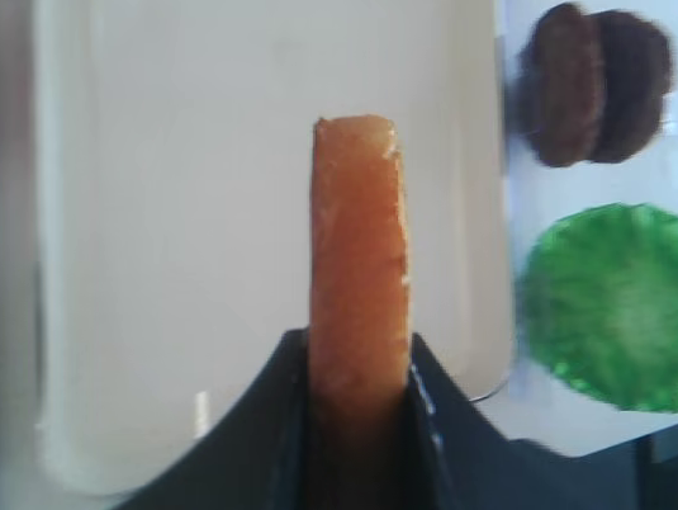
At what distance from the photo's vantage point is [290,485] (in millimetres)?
79

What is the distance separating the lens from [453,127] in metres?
0.367

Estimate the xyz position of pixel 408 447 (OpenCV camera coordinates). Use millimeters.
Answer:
(10, 27, 91)

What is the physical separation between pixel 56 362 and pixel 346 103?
0.192m

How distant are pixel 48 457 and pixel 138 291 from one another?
7.9 centimetres

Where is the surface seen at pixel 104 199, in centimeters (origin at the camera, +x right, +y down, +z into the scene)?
(-10.8, -2.6, 28.9)

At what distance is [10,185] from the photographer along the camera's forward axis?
27.2 centimetres

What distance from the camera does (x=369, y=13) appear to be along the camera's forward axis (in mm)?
343

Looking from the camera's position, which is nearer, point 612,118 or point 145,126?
point 145,126

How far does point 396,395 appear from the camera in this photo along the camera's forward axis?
9.0 centimetres

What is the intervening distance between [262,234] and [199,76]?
0.085 meters

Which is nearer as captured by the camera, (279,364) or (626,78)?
(279,364)

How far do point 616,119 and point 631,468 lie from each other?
23.8cm

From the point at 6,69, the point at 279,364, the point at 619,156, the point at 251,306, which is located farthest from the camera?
the point at 619,156

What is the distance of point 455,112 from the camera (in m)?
0.367

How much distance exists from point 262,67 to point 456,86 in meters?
0.121

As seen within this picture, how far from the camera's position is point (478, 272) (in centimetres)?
37.4

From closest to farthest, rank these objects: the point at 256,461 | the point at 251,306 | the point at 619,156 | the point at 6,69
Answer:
1. the point at 256,461
2. the point at 6,69
3. the point at 251,306
4. the point at 619,156

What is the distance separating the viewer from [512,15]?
0.387m

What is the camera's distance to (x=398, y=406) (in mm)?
91

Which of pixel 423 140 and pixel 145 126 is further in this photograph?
pixel 423 140

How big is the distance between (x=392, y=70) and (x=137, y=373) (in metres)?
0.210

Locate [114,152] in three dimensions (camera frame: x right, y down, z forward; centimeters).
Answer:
(-10.5, -4.8, 29.0)
